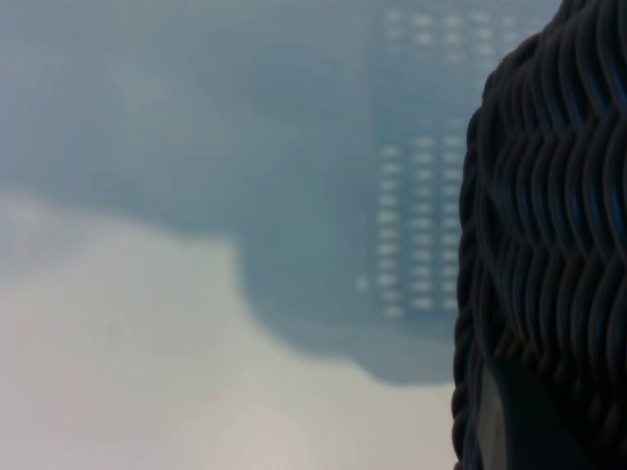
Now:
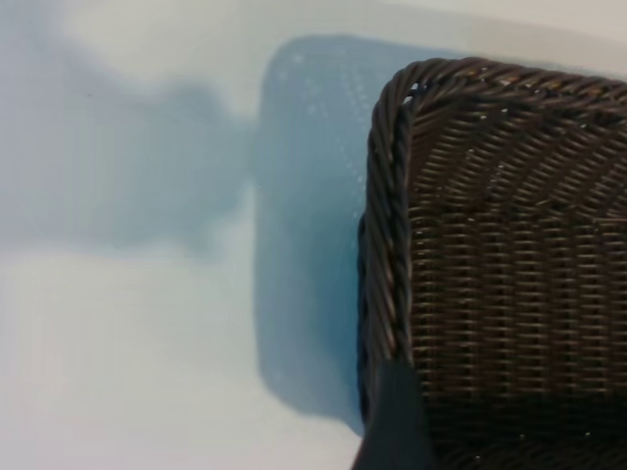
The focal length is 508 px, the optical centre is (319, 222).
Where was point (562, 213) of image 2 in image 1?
out of view
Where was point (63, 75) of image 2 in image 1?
out of view
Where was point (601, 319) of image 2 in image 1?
out of view
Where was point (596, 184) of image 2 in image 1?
out of view
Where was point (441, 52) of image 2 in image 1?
out of view
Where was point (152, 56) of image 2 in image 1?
out of view
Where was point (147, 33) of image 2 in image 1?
out of view
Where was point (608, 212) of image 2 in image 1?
out of view
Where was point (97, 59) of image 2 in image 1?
out of view
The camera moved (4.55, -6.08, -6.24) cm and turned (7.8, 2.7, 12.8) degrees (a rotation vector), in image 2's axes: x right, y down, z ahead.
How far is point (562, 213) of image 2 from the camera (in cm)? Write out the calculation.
Same point in image 1: out of view, so can't triangulate
Estimated depth ≈ 30.9 cm
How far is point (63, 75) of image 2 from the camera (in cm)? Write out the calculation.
Same point in image 1: out of view, so can't triangulate
Estimated depth ≈ 26.3 cm
